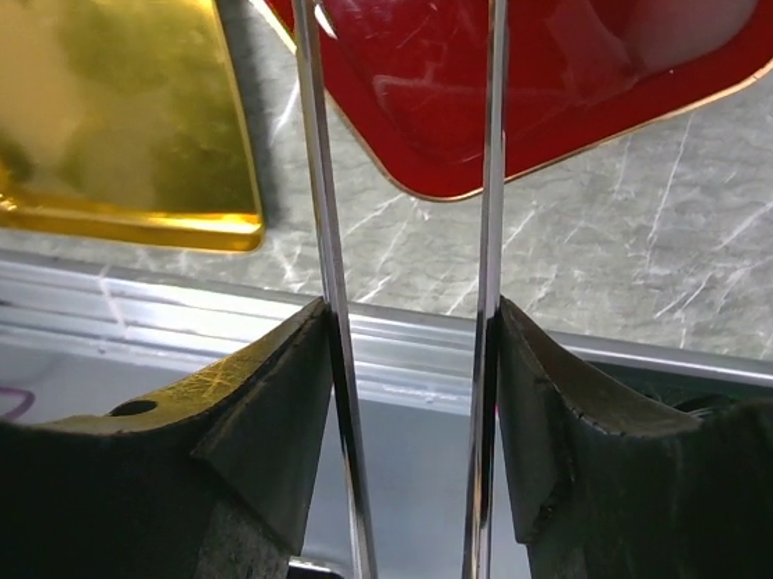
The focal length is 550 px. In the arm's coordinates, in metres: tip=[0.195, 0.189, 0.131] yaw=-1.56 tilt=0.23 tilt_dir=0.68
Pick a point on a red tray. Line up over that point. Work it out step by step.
Red tray: pixel (629, 38)
Spot straight below the gripper: (461, 115)
Error right in the picture ~ 0.063 m
Error up in the picture ~ 0.036 m
Picture right, in the arm's axes = (cos(yaw), sin(yaw)) = (cos(-1.56), sin(-1.56)) = (0.011, -1.000)
Picture up, in the arm's axes = (-sin(yaw), cos(yaw)) = (1.000, 0.011)
Move = error right * picture right + error up * picture up = 0.063 * (0.011, -1.000) + 0.036 * (1.000, 0.011) = (0.037, -0.063) m
Goal = tip + move = (0.195, 0.189) + (0.037, -0.063) = (0.232, 0.126) m
Distance to move = sqrt(0.037**2 + (-0.063)**2) = 0.073 m
Lined up before moving (within 0.02 m)? 0.073 >= 0.02, so no
